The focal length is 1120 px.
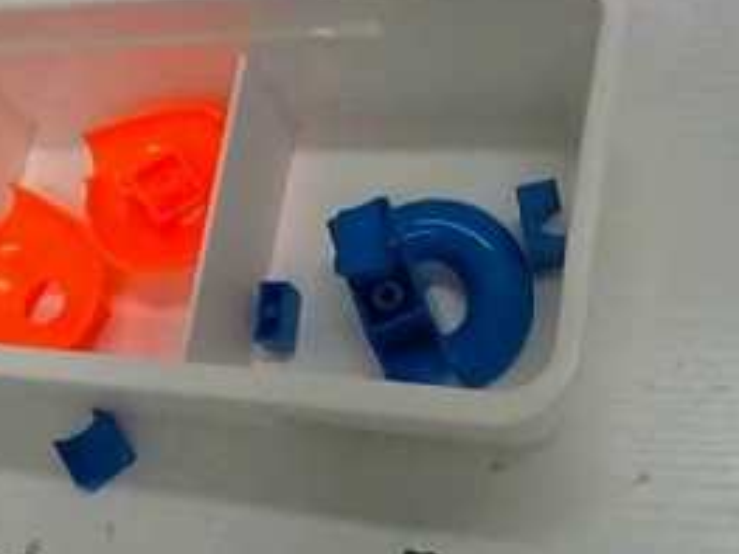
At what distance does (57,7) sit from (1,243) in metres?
0.067

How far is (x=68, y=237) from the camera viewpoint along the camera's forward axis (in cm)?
29.7

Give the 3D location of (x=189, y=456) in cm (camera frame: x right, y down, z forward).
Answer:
(-4.8, 4.8, 28.9)

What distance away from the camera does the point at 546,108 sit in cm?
27.6

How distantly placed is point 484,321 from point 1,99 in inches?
6.09

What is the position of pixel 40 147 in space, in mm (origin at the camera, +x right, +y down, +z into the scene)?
(-98, -38, 332)

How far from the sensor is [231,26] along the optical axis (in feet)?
0.880

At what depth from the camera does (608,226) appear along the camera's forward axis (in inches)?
10.95

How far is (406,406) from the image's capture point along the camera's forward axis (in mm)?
210

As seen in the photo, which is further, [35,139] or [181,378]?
[35,139]

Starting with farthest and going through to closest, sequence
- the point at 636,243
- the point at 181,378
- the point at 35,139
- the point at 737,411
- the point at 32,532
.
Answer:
the point at 35,139 → the point at 32,532 → the point at 636,243 → the point at 737,411 → the point at 181,378

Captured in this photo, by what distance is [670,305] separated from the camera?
0.267 metres

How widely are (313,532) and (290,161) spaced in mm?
99

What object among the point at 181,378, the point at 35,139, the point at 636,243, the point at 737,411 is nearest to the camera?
the point at 181,378

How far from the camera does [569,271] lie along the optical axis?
0.691 feet

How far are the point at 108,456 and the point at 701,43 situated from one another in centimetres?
18.1

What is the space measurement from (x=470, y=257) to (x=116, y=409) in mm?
107

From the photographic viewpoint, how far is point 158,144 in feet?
0.970

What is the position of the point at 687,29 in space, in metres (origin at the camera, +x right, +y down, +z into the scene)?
(0.076, -0.059, 0.290)

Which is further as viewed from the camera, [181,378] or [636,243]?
[636,243]

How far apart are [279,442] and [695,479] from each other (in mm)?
101

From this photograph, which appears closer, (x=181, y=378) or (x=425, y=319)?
(x=181, y=378)

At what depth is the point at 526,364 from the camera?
26.8cm
